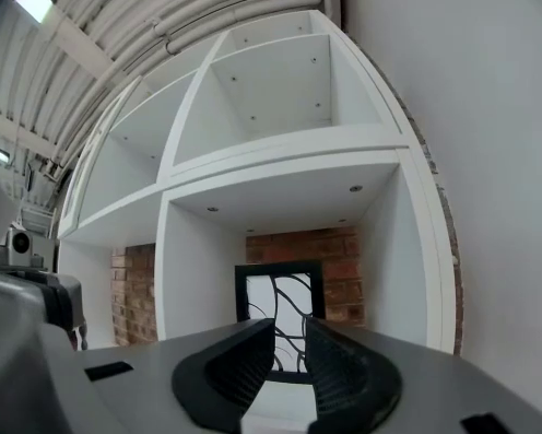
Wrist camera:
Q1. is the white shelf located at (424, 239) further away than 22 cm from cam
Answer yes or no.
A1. no

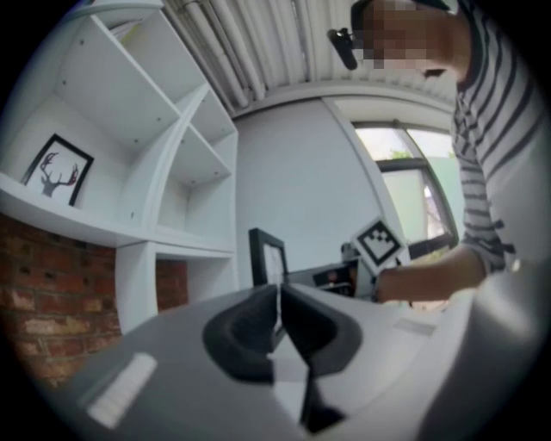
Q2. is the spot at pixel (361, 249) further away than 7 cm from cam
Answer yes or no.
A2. yes

